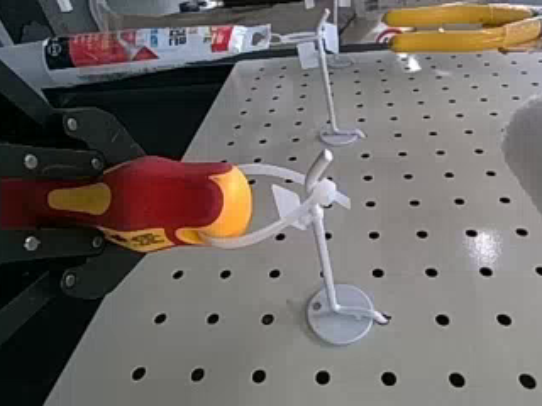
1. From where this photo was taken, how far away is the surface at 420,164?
26.6 centimetres
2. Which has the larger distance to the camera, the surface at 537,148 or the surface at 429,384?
the surface at 429,384
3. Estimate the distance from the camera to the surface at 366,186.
25.6 centimetres
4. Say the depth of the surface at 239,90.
42.0 centimetres
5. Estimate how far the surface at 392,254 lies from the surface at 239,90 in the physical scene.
28.4 centimetres
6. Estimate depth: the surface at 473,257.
19.6 centimetres
